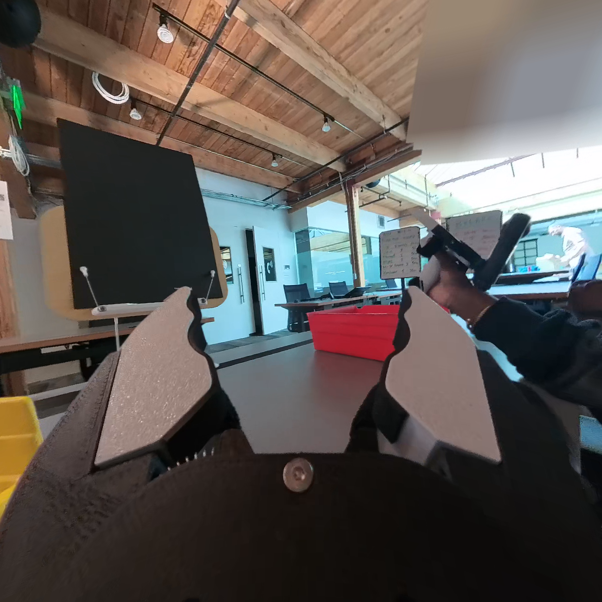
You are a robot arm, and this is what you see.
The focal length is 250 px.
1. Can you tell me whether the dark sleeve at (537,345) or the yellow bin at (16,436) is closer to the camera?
the yellow bin
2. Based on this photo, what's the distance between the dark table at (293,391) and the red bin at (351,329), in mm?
216 mm
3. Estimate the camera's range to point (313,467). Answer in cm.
5 cm
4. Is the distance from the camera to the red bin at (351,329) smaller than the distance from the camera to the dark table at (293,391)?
no
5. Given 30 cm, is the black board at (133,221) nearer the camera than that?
no
